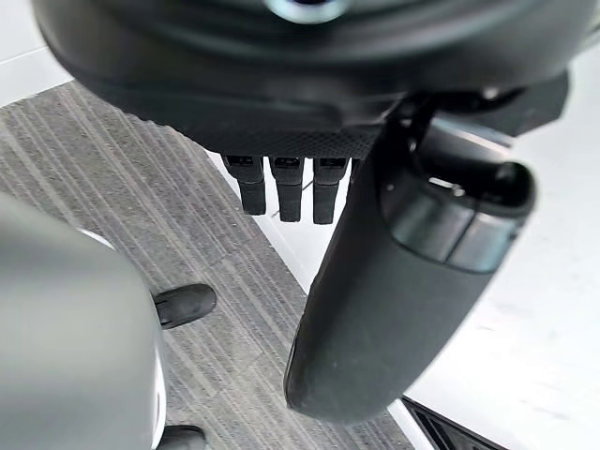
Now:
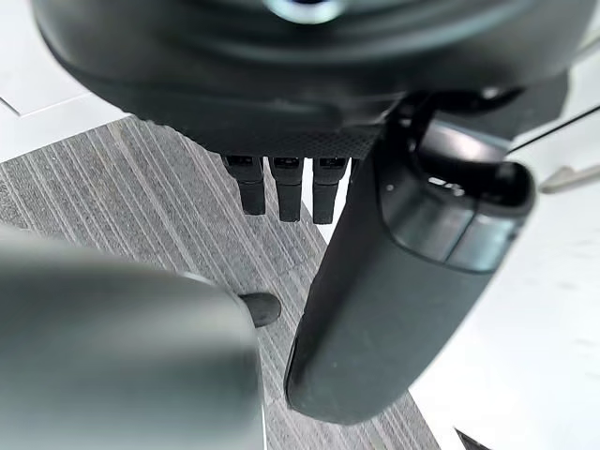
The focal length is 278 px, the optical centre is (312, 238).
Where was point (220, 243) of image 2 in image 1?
[139, 237]
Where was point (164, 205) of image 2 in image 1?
[67, 201]
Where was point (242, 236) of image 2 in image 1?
[164, 228]
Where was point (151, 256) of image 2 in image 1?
hidden
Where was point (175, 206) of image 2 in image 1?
[81, 201]
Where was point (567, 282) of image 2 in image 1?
hidden
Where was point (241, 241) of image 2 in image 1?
[163, 233]
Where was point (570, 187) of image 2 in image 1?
hidden
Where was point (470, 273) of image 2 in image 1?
on the gripper
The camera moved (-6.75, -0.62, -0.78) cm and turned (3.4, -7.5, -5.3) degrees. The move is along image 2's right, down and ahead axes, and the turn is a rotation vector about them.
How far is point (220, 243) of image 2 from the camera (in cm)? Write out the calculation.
Match in image 1: (139, 237)
Lens distortion: small
With the camera's turn undone = (139, 237) rotated by (-3.4, 7.5, 5.3) degrees = (186, 240)
Parallax in x = 186 - 220 = -34 px
Pixels from centre = 186 - 312 = -126 px
Depth = (focal length * move right - pixels from centre * move ahead) / parallax = (278 * (-6.75) - (-126) * (-0.78)) / (-34) = (-1876.5 - 98.28) / (-34) = -1974.78 / (-34) = 58.1 cm
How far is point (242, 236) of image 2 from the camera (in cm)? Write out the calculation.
Match in image 1: (164, 228)
Lens distortion: small
With the camera's turn undone = (164, 228) rotated by (-3.4, 7.5, 5.3) degrees = (209, 233)
Parallax in x = 209 - 242 = -33 px
Pixels from centre = 209 - 312 = -103 px
Depth = (focal length * move right - pixels from centre * move ahead) / parallax = (278 * (-6.75) - (-103) * (-0.78)) / (-33) = (-1876.5 - 80.34) / (-33) = -1956.84 / (-33) = 59.3 cm
